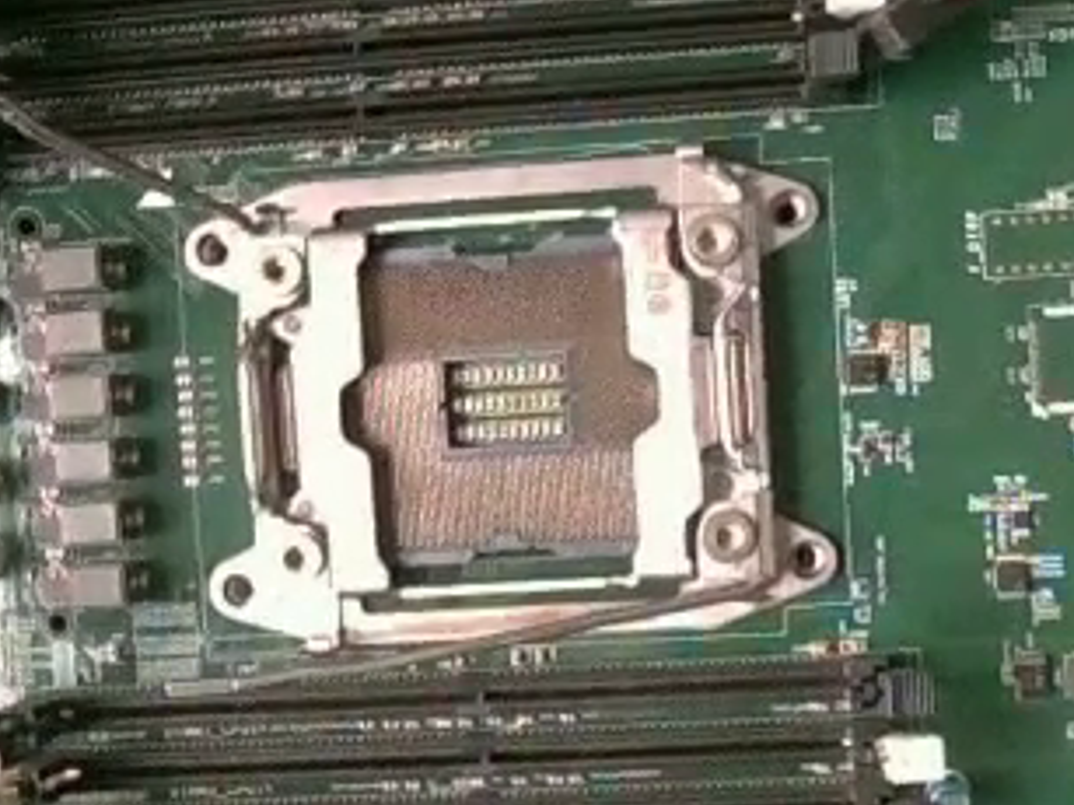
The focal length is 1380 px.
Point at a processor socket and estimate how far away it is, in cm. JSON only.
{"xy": [505, 365], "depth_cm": 22.3}
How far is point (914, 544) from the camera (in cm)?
22.2
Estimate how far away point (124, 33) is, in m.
0.22
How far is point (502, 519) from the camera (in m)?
0.22
